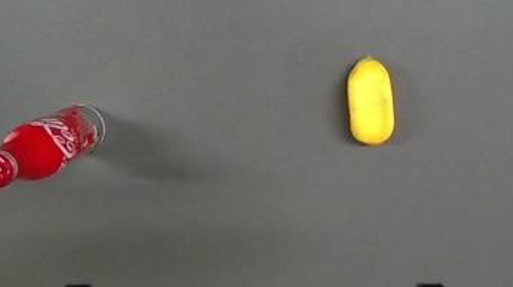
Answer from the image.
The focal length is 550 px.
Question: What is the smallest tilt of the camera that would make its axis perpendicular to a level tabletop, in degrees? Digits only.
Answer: 12

